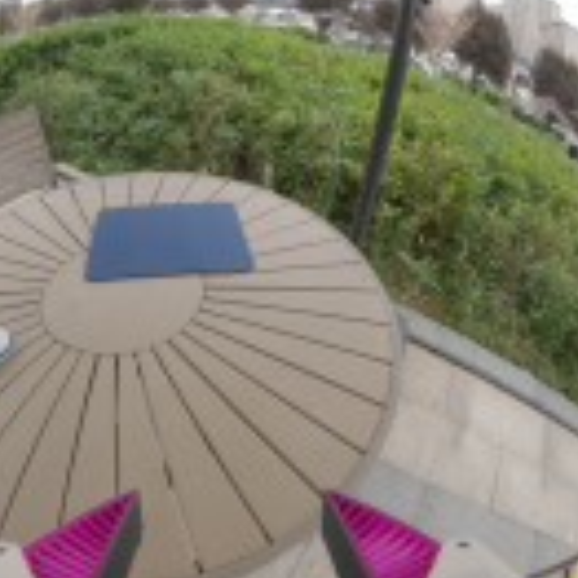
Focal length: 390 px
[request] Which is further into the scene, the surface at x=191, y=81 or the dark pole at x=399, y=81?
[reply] the surface at x=191, y=81
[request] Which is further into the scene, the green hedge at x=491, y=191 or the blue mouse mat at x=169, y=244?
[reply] the green hedge
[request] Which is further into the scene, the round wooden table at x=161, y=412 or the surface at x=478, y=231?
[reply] the surface at x=478, y=231
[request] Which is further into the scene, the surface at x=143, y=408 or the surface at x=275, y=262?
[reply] the surface at x=275, y=262
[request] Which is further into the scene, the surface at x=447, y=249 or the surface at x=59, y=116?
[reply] the surface at x=59, y=116
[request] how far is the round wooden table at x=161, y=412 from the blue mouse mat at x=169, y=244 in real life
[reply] about 0.30 m
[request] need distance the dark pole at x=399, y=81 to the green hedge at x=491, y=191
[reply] about 1.11 m
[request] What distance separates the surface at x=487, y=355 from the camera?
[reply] about 1.68 m
